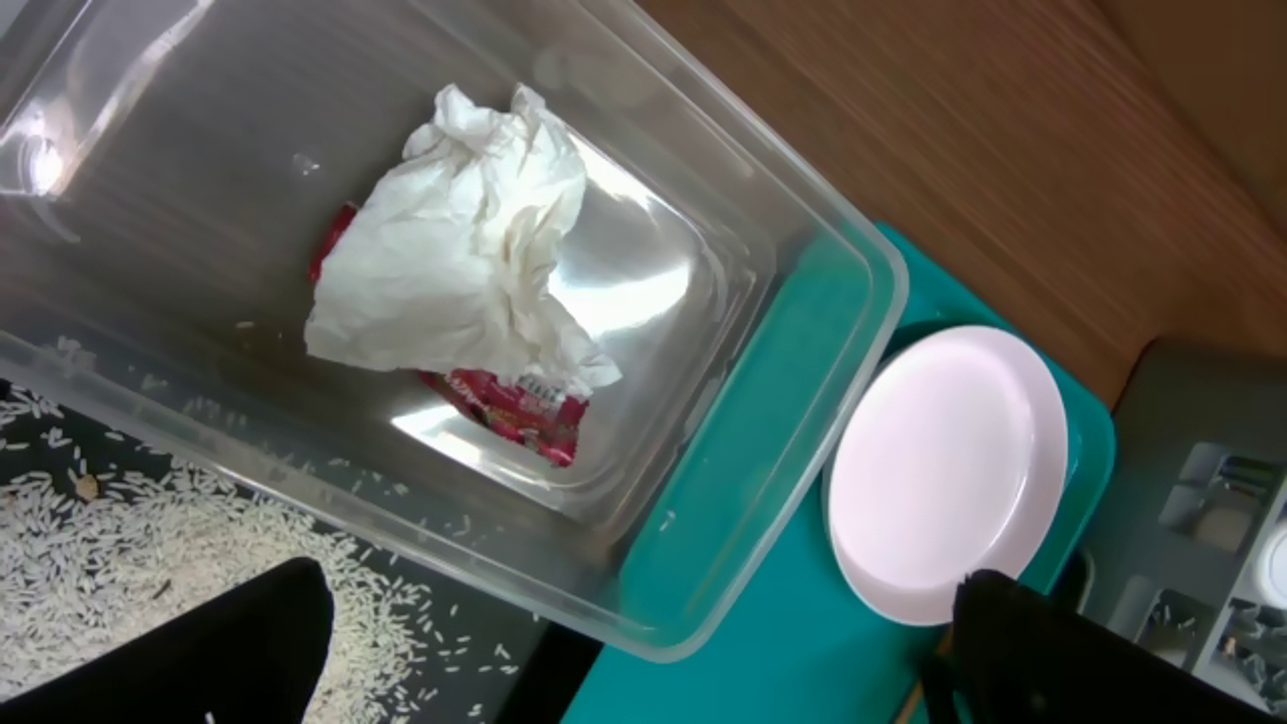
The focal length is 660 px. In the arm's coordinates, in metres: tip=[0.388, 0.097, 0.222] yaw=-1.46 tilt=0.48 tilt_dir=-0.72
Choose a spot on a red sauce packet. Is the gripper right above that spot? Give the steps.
Red sauce packet: pixel (511, 403)
Spot straight below the gripper: (484, 387)
Gap right in the image ≈ 0.011 m
Gap up in the image ≈ -0.008 m
Image right, in the arm's axes = (cos(yaw), sin(yaw)) = (cos(-1.46), sin(-1.46)) = (0.111, -0.994)
Image up, in the arm's axes = (-sin(yaw), cos(yaw)) = (0.994, 0.111)
Move = gap right * image right + gap up * image up = 0.011 * (0.111, -0.994) + (-0.008) * (0.994, 0.111) = (-0.007, -0.012) m
Goal = tip + move = (0.388, 0.097) + (-0.007, -0.012) = (0.381, 0.085) m
Length of the move = sqrt((-0.007)^2 + (-0.012)^2) = 0.014 m
Lined up (within 0.02 m)? 0.014 < 0.02, so yes
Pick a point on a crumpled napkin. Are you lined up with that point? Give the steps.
Crumpled napkin: pixel (473, 230)
Spot straight below the gripper: (484, 387)
Gap right in the image ≈ -0.002 m
Gap up in the image ≈ 0.063 m
Image right, in the arm's axes = (cos(yaw), sin(yaw)) = (cos(-1.46), sin(-1.46)) = (0.111, -0.994)
Image up, in the arm's axes = (-sin(yaw), cos(yaw)) = (0.994, 0.111)
Move = gap right * image right + gap up * image up = -0.002 * (0.111, -0.994) + 0.063 * (0.994, 0.111) = (0.062, 0.009) m
Goal = tip + move = (0.388, 0.097) + (0.062, 0.009) = (0.450, 0.106) m
Length of the move = sqrt(0.062^2 + 0.009^2) = 0.063 m
Lined up (within 0.02 m)? 0.063 >= 0.02, so no
